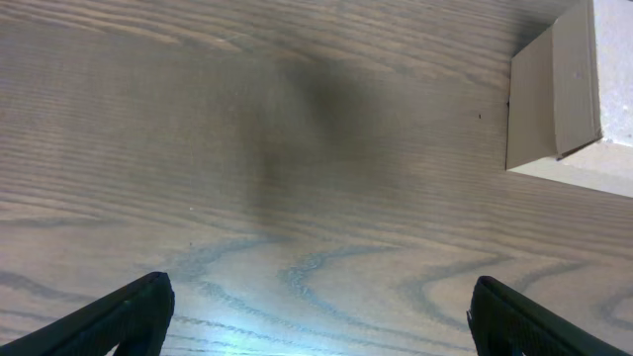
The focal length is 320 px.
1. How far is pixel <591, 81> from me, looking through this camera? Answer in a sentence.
From the lens, pixel <591, 81> is about 24.4 centimetres away.
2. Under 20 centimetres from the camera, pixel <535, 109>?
No.
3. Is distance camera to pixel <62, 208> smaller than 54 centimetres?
Yes.
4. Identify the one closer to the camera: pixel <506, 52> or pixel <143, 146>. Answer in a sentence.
When pixel <506, 52> and pixel <143, 146> are compared by distance to the camera, the closer is pixel <143, 146>.
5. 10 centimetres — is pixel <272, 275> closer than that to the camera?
No.
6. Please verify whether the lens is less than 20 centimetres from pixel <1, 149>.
No.
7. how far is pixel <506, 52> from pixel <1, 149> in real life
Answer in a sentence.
The vector from pixel <1, 149> to pixel <506, 52> has a length of 51.3 centimetres.
